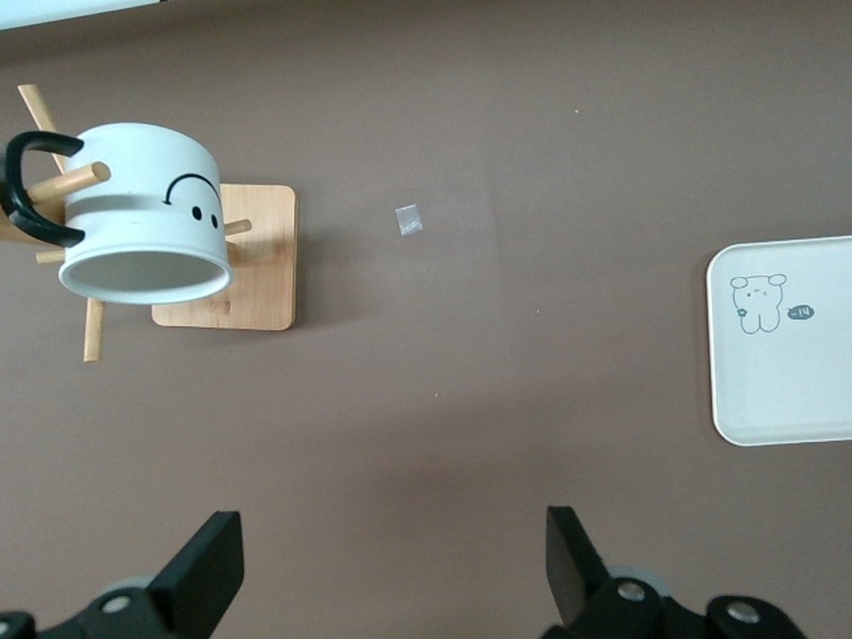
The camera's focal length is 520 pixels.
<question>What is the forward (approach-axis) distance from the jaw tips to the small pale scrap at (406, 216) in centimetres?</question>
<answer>42.1 centimeters</answer>
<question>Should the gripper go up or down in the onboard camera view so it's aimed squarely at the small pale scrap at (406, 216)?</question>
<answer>up</answer>
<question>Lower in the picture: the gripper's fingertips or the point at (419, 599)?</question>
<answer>the point at (419, 599)</answer>
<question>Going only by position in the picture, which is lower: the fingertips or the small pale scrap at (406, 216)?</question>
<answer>the fingertips</answer>
